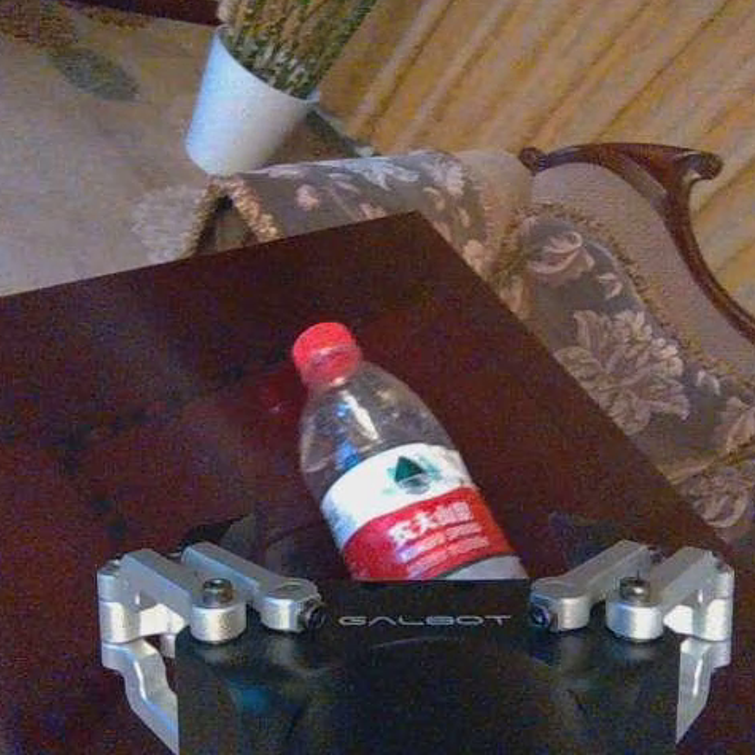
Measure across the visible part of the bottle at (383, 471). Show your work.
Actual size ≈ 6.3 cm
Edge pixels: (322, 506), (447, 435)
Size in pixels = √((447 − 322)² + (506 − 435)²) = 144 px
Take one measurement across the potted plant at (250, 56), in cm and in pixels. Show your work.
Actual size ≈ 30.6 cm
Edge pixels: (215, 35), (315, 95)
Size in pixels = √((315 − 215)² + (95 − 35)²) = 117 px
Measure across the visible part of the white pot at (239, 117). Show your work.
Actual size ≈ 26.1 cm
Edge pixels: (199, 89), (279, 144)
Size in pixels = √((279 − 199)² + (144 − 89)²) = 97 px
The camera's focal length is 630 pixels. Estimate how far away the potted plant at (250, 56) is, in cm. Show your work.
Depth = focal length × actual size ÷ size in pixels = 630 × 30.6 ÷ 117 = 164.8 cm
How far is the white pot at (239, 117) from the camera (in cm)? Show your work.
Depth = focal length × actual size ÷ size in pixels = 630 × 26.1 ÷ 97 = 169.5 cm
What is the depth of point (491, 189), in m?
1.371
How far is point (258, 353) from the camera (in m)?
0.330
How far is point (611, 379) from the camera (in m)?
1.354
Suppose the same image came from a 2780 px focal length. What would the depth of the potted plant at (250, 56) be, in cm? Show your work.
Depth = focal length × actual size ÷ size in pixels = 2780 × 30.6 ÷ 117 = 727.1 cm
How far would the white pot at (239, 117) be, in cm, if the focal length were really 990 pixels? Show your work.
Depth = focal length × actual size ÷ size in pixels = 990 × 26.1 ÷ 97 = 266.4 cm
